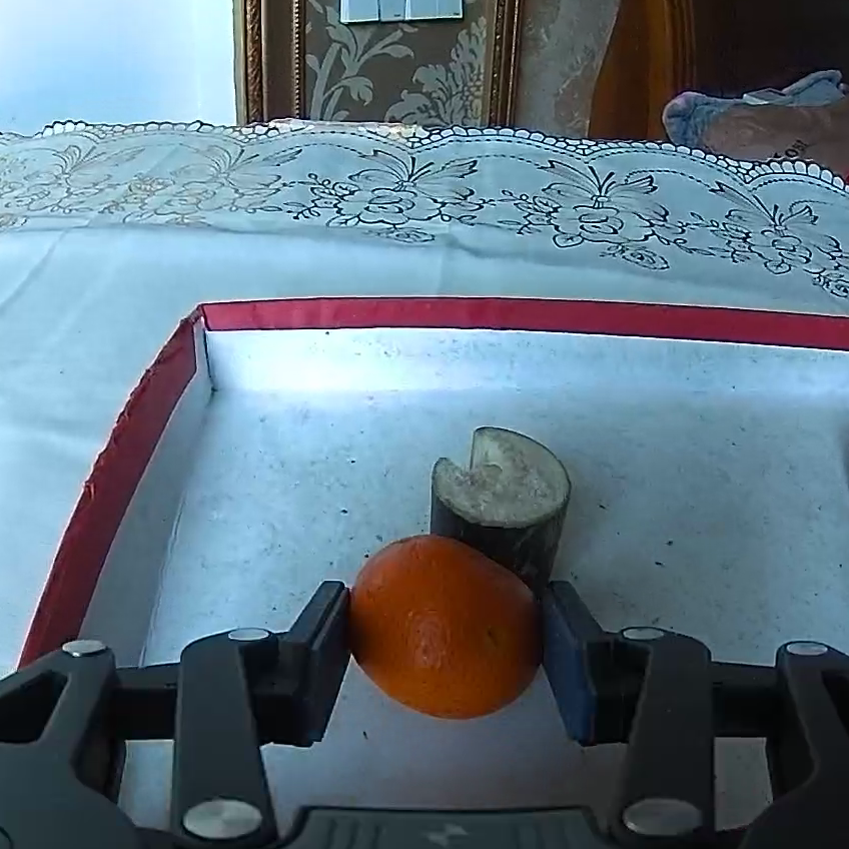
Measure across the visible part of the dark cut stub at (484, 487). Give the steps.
Physical span ≈ 3.5 cm
Edge pixels: (436, 460), (562, 532)
Span in pixels = √((562 - 436)² + (532 - 460)²) = 145 px
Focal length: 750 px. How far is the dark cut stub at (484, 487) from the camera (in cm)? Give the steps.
Distance from the camera = focal length · physical span / span in pixels = 750 · 3.5 / 145 = 18.1 cm
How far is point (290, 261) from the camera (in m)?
0.342
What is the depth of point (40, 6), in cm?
58.1
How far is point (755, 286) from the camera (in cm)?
35.9
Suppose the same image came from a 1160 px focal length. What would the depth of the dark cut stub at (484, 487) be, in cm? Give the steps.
Distance from the camera = focal length · physical span / span in pixels = 1160 · 3.5 / 145 = 28.0 cm
